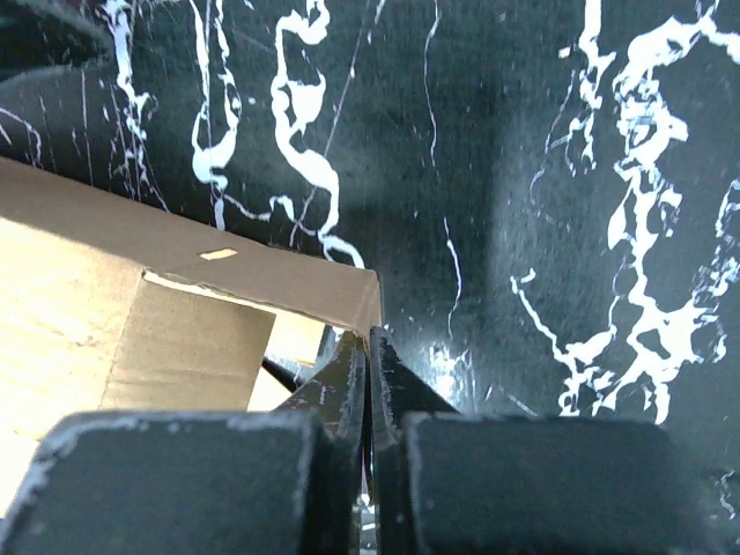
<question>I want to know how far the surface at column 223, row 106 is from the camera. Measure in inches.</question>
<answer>Depth: 7.5 in.</answer>
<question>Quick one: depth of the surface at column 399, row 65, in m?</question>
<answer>About 0.180 m from the camera.</answer>
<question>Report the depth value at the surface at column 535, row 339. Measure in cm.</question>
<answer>It's 20.1 cm away.</answer>
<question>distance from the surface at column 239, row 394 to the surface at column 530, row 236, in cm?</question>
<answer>Just about 13.0 cm.</answer>
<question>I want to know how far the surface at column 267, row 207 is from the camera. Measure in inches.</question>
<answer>About 7.8 in from the camera.</answer>
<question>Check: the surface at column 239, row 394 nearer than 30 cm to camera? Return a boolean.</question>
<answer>True</answer>
